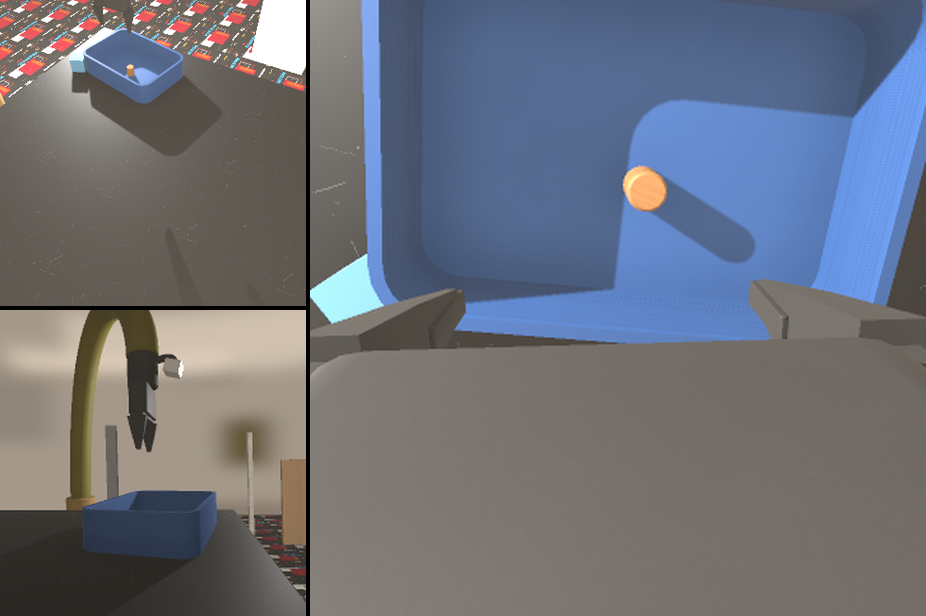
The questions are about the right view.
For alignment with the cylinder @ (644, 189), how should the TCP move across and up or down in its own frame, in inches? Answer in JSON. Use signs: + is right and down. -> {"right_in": 0.8, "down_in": -0.5}
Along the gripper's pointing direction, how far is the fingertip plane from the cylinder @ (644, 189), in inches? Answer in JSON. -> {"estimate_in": 4.6}
